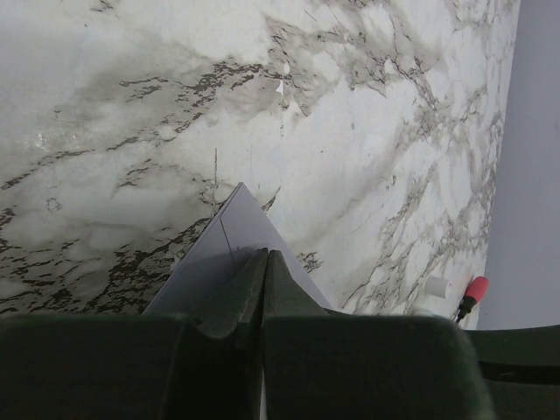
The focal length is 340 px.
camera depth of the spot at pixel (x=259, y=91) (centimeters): 14
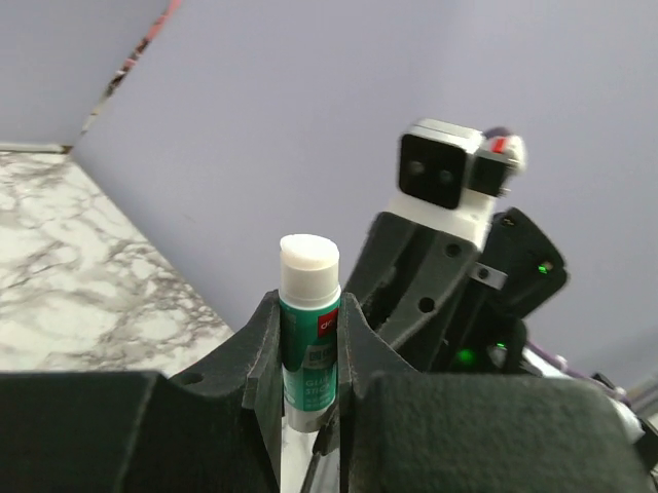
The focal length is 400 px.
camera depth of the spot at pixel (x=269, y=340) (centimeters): 10
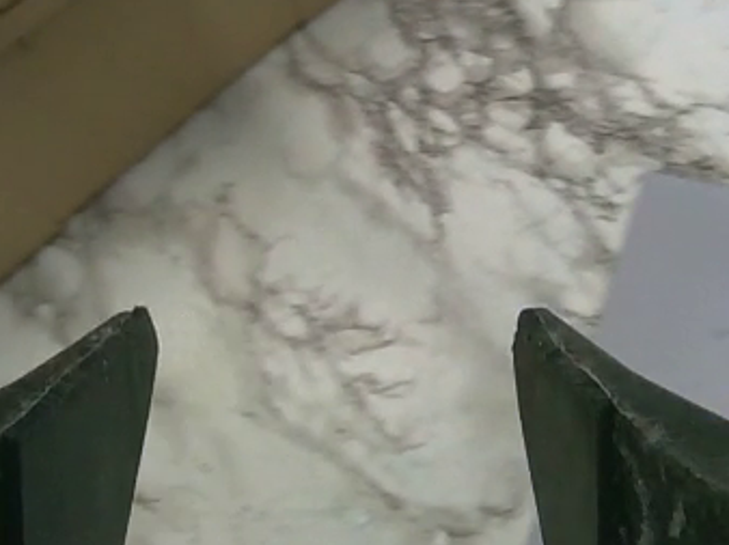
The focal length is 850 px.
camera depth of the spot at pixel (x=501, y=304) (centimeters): 44
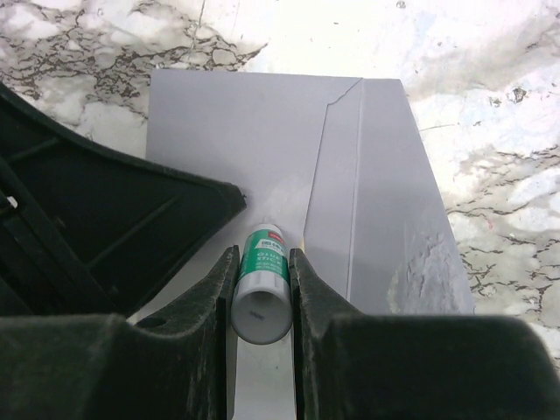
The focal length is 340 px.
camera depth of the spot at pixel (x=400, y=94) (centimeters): 17
